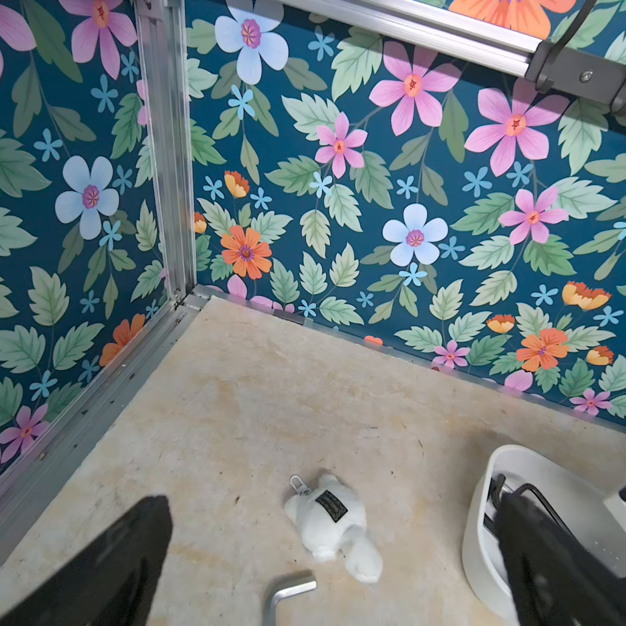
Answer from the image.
side-to-side offset of the small white plush toy from fingertips Left 0.6 inches.
Along the approach vector, what's the offset from the TCP to the small white plush toy? Roughly 6.3 inches.
